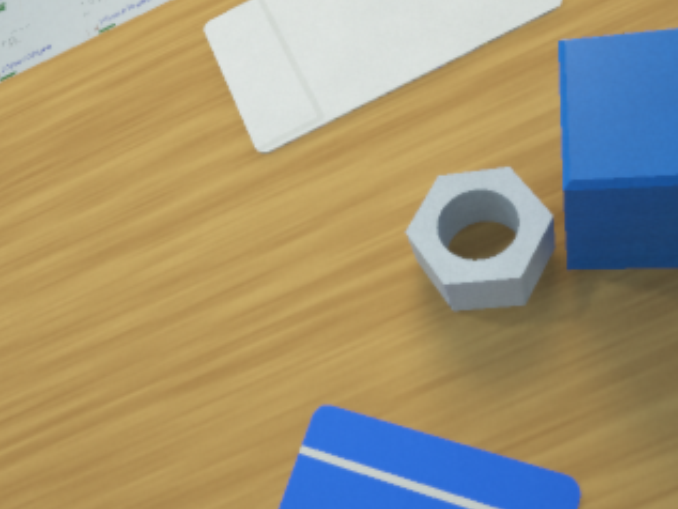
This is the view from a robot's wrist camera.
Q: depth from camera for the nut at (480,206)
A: The nut at (480,206) sits about 17.8 centimetres away.
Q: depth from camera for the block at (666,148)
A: The block at (666,148) sits about 14.2 centimetres away.
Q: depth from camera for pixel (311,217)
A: Pixel (311,217) sits about 19.6 centimetres away.
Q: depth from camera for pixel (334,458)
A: Pixel (334,458) sits about 16.7 centimetres away.
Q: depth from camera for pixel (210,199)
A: Pixel (210,199) sits about 20.6 centimetres away.
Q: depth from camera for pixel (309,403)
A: Pixel (309,403) sits about 17.4 centimetres away.
